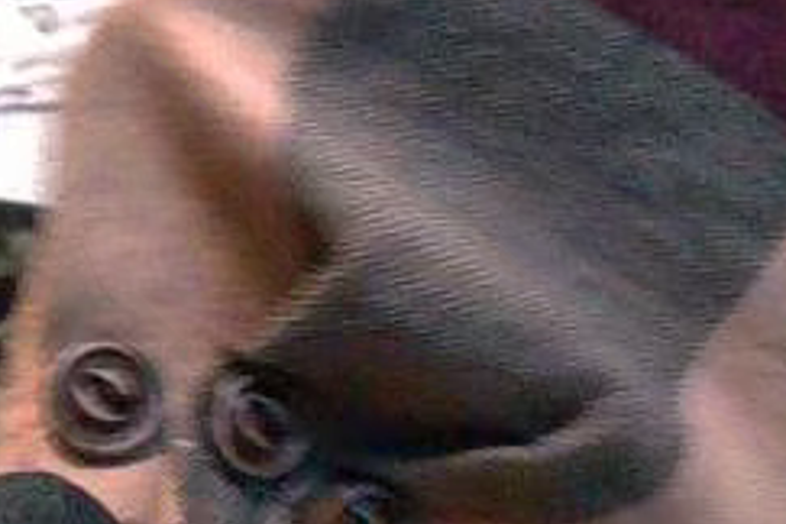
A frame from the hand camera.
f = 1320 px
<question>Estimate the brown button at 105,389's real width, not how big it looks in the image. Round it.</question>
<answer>1 cm.</answer>
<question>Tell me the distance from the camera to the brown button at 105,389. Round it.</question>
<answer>12 cm.</answer>
